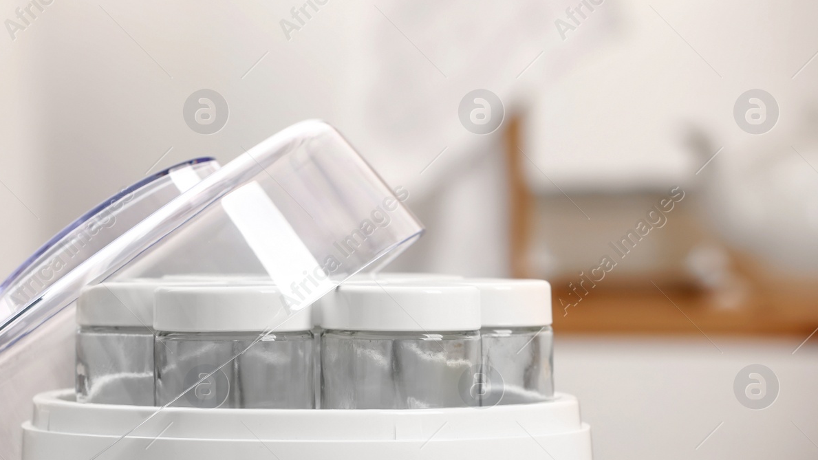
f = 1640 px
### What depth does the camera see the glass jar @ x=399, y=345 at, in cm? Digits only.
65.6

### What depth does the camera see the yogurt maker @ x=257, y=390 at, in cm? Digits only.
66.2

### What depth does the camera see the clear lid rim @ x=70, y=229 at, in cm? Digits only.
70.6

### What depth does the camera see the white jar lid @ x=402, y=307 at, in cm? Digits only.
64.9

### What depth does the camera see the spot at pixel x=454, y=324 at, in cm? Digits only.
65.2

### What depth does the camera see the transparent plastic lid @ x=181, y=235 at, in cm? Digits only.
67.1

